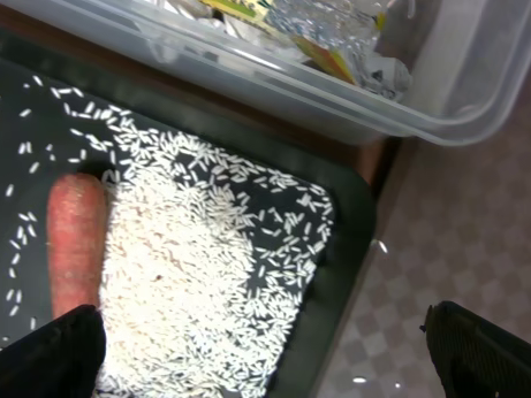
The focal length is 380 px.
Query: Sliding the carrot straight sideways out of the frame, which way is the shorter trip, right or left?
Result: left
Query: For the carrot to be kept by the crop, which half of the frame should be trimmed off, right or left?
Result: right
